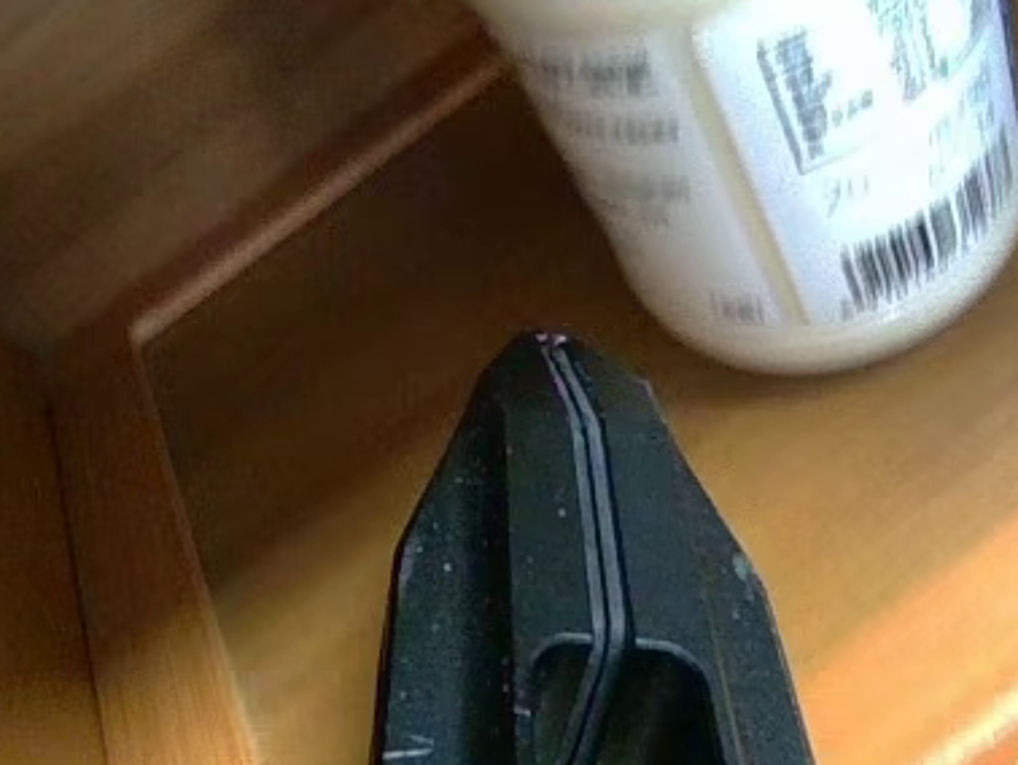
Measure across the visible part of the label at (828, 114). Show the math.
True span ~ 4.5 cm
Endpoints: (603, 217), (1005, 35)
Span in the image = sqrt((1005 - 603)**2 + (217 - 35)**2) = 441 px
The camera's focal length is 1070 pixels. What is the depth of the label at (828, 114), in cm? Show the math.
Depth = focal length * true span / span in the image = 1070 * 4.5 / 441 = 10.9 cm
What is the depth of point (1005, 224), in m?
0.118
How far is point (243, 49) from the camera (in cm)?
19.5
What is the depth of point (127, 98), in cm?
19.3
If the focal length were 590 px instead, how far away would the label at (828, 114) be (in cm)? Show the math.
Depth = focal length * true span / span in the image = 590 * 4.5 / 441 = 6.0 cm
